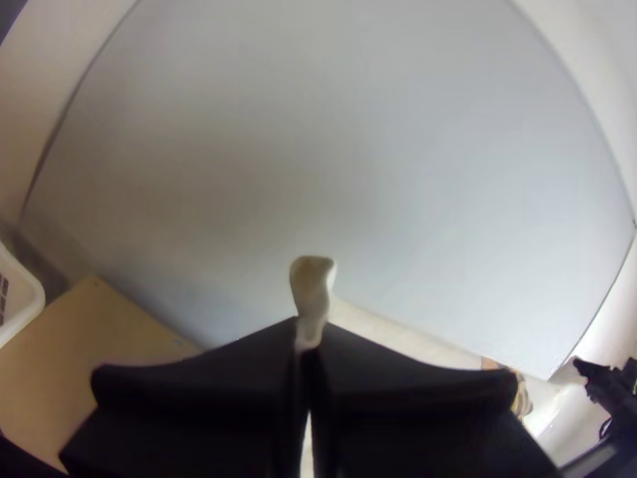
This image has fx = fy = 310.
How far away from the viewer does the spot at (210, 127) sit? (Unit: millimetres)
approx. 594 millimetres
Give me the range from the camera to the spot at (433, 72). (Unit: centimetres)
approx. 60.2 centimetres
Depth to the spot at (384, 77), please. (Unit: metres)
approx. 0.599 metres
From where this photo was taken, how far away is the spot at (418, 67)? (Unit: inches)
approx. 23.5 inches
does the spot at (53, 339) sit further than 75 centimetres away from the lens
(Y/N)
N
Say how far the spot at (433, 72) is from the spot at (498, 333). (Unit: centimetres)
approx. 75.1 centimetres
